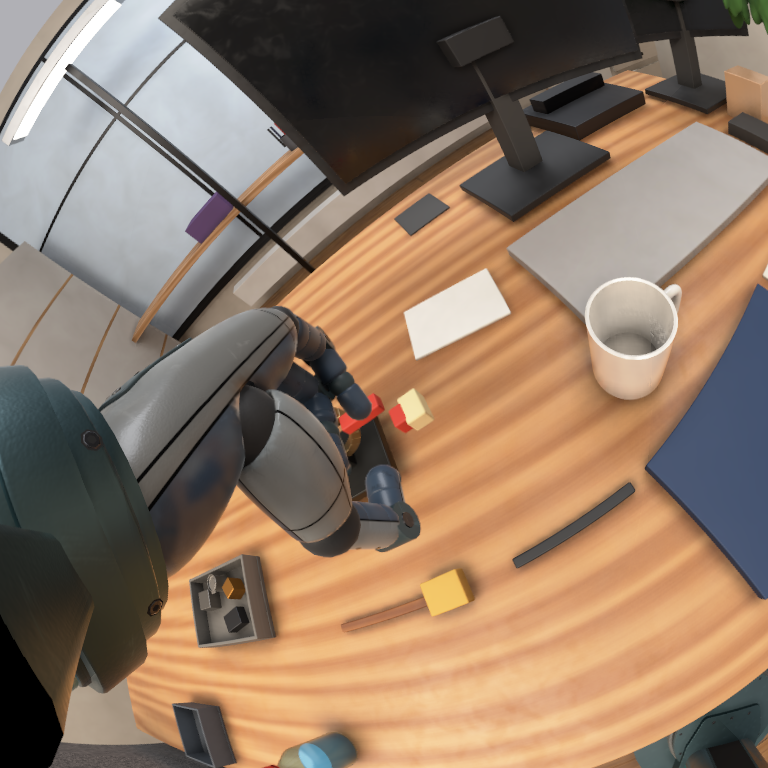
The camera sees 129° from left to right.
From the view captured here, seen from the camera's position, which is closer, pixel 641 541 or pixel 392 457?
pixel 641 541

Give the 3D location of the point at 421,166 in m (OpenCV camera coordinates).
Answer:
(0.283, -1.639, 2.202)

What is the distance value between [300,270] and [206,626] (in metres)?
2.51

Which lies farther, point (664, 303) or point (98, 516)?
point (664, 303)

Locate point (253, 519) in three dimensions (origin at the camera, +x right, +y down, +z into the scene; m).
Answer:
(-0.229, 0.238, 0.537)

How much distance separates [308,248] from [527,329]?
208.9 centimetres

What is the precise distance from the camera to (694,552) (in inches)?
7.65

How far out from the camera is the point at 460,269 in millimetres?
516

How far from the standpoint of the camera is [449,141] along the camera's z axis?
185.5 centimetres

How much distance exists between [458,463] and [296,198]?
2.29 metres

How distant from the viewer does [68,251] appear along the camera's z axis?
63.42 inches

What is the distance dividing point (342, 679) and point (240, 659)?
0.762 ft

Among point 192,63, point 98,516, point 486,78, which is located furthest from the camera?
point 192,63

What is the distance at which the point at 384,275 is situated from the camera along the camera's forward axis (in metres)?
0.62

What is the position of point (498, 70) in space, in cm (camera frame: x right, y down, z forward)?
(17.6, -48.3, 34.6)

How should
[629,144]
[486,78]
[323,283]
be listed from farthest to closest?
[323,283] > [629,144] > [486,78]

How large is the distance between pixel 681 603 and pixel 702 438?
0.518 feet

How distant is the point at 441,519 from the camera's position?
0.36m

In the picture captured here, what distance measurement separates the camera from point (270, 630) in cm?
40.0

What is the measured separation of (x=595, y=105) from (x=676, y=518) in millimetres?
786

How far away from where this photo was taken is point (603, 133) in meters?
0.46

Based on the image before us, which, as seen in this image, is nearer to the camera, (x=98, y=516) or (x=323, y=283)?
(x=98, y=516)

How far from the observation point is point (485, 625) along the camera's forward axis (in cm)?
27.9
